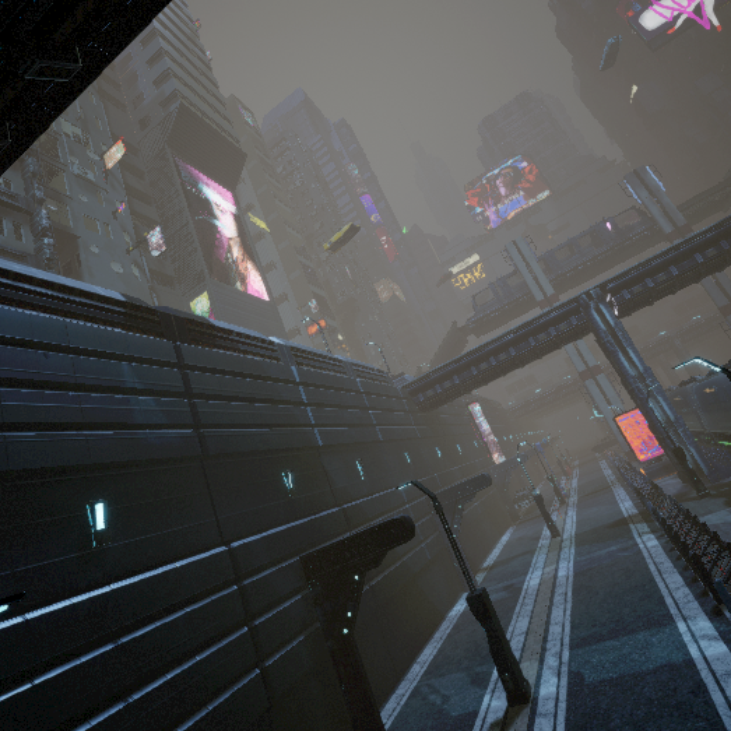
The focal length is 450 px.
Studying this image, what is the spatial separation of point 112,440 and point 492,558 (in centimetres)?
2491

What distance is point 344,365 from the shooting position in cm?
2462

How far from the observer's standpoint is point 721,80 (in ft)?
231

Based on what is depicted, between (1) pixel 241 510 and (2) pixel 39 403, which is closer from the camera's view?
(2) pixel 39 403

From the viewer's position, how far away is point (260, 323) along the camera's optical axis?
134 ft

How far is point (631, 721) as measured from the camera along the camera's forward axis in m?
8.61

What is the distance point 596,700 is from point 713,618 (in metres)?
3.81

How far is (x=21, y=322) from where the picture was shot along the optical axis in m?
9.59

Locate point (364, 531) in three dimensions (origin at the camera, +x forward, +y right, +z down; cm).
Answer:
(1277, -2, 468)

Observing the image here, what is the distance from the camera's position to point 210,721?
360 inches

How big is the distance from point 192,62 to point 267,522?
2145 inches

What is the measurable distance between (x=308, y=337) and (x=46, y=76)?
64.3m

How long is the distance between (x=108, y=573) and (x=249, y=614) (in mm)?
3724

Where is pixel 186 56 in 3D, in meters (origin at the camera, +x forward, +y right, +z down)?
(48.01, -19.43, -33.69)

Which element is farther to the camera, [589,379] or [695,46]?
[695,46]

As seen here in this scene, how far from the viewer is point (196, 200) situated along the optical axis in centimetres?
5255

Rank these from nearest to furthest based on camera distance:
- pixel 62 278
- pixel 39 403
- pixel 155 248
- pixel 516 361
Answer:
pixel 39 403, pixel 62 278, pixel 516 361, pixel 155 248

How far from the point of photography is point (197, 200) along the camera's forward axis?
5264 cm

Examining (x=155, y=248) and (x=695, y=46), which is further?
(x=695, y=46)

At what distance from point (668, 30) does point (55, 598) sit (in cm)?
8462

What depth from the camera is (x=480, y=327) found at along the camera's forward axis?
179ft

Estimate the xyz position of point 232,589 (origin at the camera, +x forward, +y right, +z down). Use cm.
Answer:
(1107, -321, 541)

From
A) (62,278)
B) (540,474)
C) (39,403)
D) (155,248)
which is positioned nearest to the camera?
(39,403)
